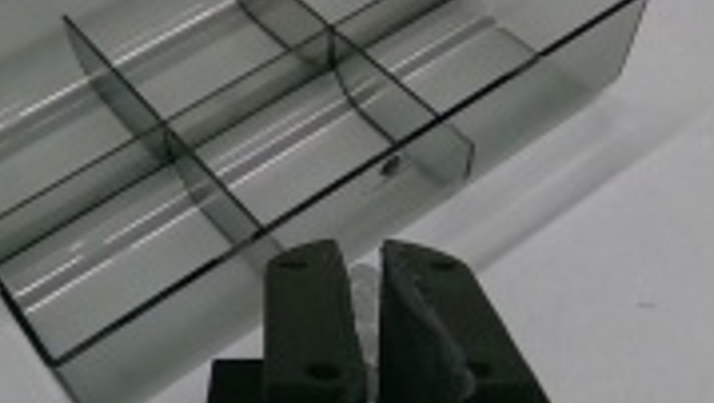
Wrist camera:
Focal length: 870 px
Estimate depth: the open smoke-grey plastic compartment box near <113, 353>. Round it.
From the look of it, the open smoke-grey plastic compartment box near <113, 353> is 18 centimetres from the camera.
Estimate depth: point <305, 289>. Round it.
From the look of it, point <305, 289> is 10 centimetres from the camera.
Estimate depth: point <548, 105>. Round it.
From the look of it, point <548, 105> is 25 centimetres from the camera.
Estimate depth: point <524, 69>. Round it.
From the look of it, point <524, 69> is 22 centimetres from the camera.
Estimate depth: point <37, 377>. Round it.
From the look of it, point <37, 377> is 22 centimetres from the camera.
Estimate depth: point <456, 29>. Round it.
From the look of it, point <456, 29> is 29 centimetres from the camera.
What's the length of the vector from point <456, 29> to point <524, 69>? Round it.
The straight-line distance between point <456, 29> and point <524, 69> is 7 centimetres.
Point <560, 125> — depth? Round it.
Measured from the camera, point <560, 125> is 27 centimetres away.
